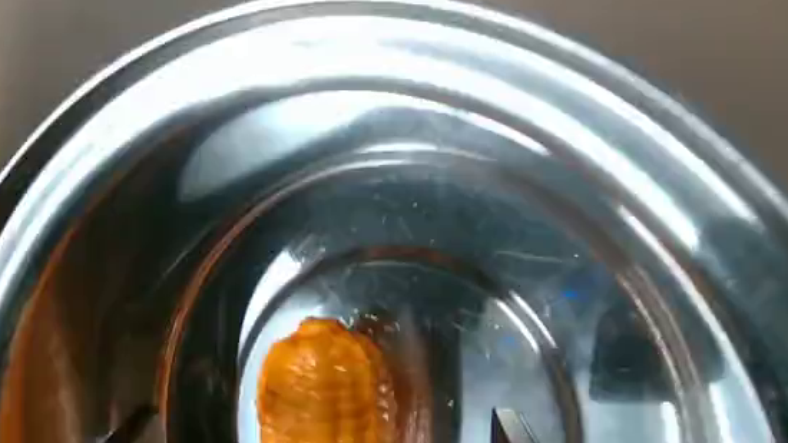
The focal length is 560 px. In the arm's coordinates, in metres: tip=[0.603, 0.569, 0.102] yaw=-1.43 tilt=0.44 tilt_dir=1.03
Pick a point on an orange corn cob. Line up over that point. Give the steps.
Orange corn cob: at (327, 425)
Where the gripper would land: (347, 405)
Offset right in the image ≈ -0.007 m
Offset up in the image ≈ -0.006 m
Image right, in the arm's axes = (cos(yaw), sin(yaw)) = (cos(-1.43), sin(-1.43)) = (0.140, -0.990)
Image up, in the arm's axes = (-sin(yaw), cos(yaw)) = (0.990, 0.140)
Move = offset right * image right + offset up * image up = -0.007 * (0.140, -0.990) + (-0.006) * (0.990, 0.140) = (-0.007, 0.006) m
Goal = tip + move = (0.603, 0.569) + (-0.007, 0.006) = (0.596, 0.575) m
Distance to move = sqrt((-0.007)^2 + 0.006^2) = 0.009 m
Lined up to begin with (within 0.02 m)? 0.009 < 0.02, so yes
